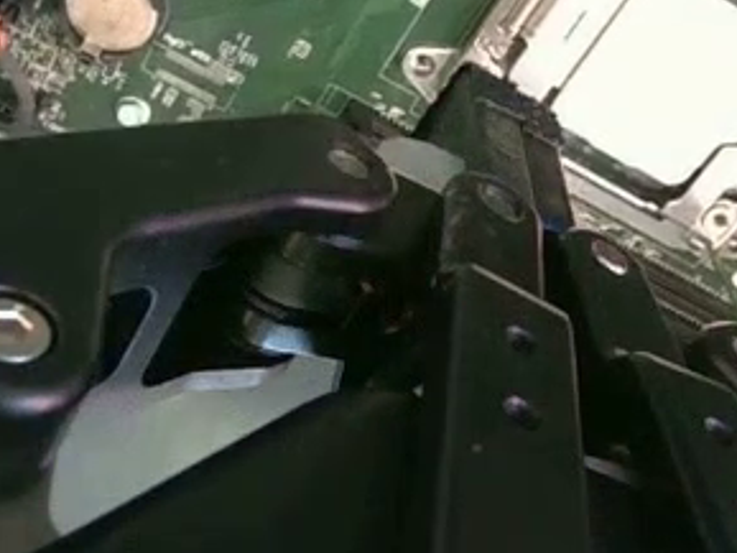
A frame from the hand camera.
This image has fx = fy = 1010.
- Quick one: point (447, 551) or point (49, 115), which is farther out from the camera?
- Point (49, 115)
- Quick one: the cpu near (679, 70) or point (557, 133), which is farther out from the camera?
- The cpu near (679, 70)
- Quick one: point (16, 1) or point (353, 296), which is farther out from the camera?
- Point (16, 1)
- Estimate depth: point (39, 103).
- Approximately 24.3 cm
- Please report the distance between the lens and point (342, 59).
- Approximately 23.2 cm
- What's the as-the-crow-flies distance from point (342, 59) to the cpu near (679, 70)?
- Approximately 7.6 cm
